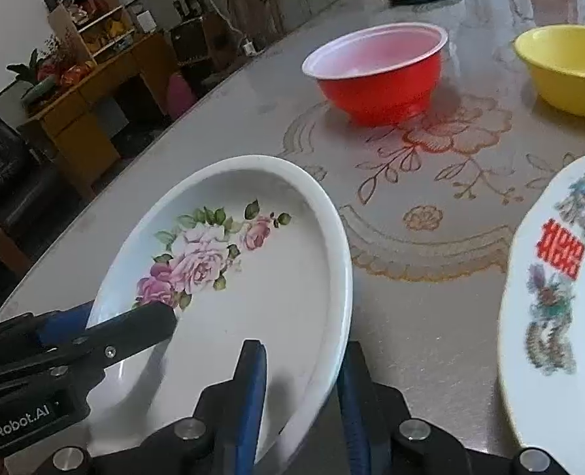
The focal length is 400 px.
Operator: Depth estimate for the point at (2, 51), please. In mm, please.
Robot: 2125 mm
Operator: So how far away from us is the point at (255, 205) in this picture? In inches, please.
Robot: 7.0 in
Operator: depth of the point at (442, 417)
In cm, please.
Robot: 13.2 cm
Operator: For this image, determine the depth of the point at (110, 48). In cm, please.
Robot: 257.3 cm
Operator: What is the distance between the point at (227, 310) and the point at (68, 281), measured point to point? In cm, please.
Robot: 20.9 cm
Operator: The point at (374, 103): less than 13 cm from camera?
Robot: nope
